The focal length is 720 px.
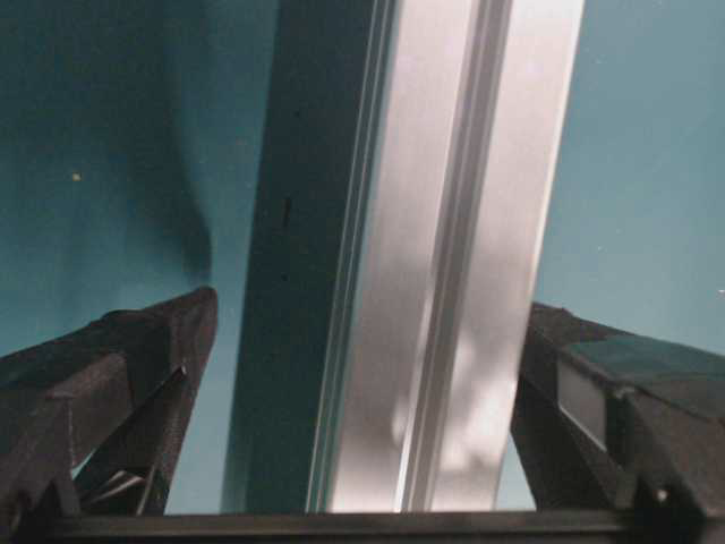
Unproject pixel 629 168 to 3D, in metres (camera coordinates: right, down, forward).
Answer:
(0.071, -0.025, 0.182)

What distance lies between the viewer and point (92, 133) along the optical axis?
0.573 feet

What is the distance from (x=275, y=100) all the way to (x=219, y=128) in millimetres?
16

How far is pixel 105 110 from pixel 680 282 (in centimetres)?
15.2

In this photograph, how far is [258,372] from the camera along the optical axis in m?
0.184

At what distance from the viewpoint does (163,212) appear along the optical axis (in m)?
0.179

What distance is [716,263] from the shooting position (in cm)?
18.7

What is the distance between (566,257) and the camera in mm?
185

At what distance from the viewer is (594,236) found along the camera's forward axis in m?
0.185

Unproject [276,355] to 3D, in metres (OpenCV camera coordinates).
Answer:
(-0.018, 0.022, 0.182)

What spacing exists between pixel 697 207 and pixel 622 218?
0.020 metres

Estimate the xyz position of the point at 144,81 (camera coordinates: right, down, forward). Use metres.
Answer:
(-0.049, -0.045, 0.173)

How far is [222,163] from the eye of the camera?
0.581 ft

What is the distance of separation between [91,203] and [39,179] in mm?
14

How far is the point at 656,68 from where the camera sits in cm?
17.8

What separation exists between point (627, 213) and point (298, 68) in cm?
9.1

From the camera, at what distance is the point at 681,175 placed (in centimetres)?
18.3
